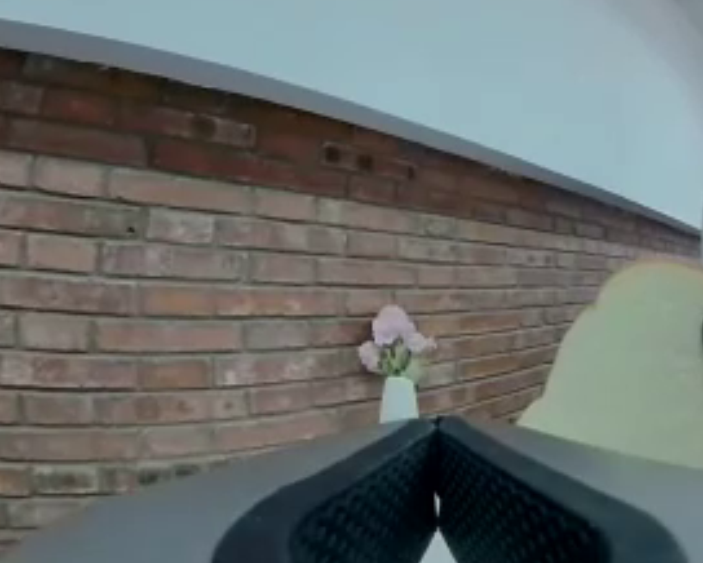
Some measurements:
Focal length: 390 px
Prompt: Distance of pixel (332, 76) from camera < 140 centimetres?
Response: yep

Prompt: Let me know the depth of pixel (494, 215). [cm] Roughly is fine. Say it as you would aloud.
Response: ninety-five centimetres

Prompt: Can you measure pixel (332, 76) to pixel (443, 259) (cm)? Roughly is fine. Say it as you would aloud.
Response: forty-eight centimetres

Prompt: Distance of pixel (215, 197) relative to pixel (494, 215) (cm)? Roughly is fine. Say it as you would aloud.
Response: sixty-seven centimetres

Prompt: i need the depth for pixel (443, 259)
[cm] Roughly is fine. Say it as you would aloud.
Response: eighty-eight centimetres

